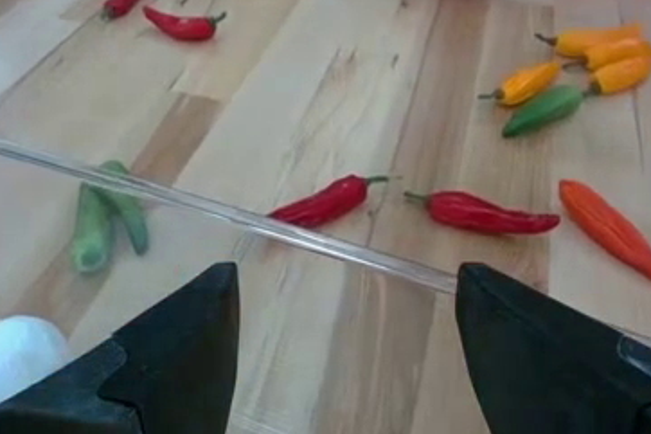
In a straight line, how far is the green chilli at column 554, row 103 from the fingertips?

I'd put it at 24.7 centimetres.

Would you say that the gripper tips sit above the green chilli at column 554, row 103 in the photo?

No.

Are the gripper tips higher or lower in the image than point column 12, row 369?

In the image, the gripper tips appear higher than point column 12, row 369.

